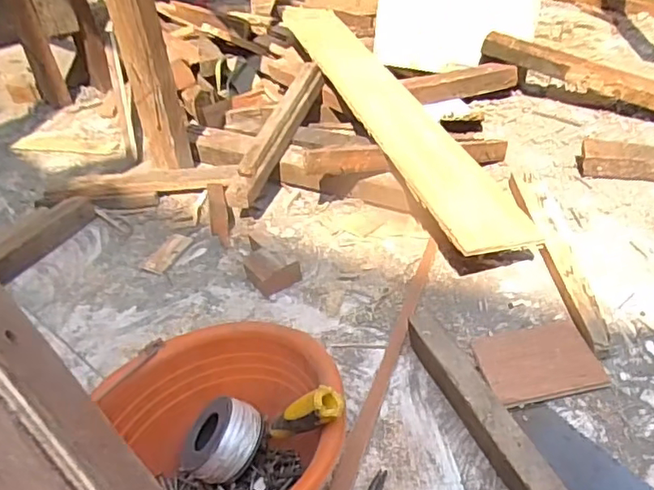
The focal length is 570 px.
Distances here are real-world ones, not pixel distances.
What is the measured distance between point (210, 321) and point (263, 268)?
0.363ft

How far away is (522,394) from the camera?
691mm

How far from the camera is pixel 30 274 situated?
3.312 ft

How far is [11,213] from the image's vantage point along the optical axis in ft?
3.837

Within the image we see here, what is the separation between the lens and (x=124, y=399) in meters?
0.609

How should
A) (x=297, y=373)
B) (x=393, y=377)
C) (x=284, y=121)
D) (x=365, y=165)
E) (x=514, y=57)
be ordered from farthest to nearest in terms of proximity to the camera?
1. (x=514, y=57)
2. (x=284, y=121)
3. (x=365, y=165)
4. (x=393, y=377)
5. (x=297, y=373)

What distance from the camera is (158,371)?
0.630 metres

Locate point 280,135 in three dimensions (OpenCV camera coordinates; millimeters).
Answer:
(-84, -211, 1143)

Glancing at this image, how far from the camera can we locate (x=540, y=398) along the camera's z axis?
2.254 ft

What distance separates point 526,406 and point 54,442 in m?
0.617

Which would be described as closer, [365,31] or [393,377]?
[393,377]

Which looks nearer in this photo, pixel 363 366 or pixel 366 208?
pixel 363 366

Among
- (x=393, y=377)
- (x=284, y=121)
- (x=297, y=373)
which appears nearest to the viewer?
(x=297, y=373)

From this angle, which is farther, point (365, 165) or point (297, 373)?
point (365, 165)

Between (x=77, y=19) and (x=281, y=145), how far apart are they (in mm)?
678

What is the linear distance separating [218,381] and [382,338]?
258 millimetres

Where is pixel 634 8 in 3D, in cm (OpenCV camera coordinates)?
(109.0, -84.5, 192.1)

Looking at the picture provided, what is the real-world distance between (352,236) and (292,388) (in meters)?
0.427

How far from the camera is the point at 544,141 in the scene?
1.246 metres

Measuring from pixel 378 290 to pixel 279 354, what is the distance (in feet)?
1.001

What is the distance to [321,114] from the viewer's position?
1328mm

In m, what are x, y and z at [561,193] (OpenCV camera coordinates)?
(0.457, -0.102, 1.063)

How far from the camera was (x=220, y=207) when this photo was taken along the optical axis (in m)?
1.090
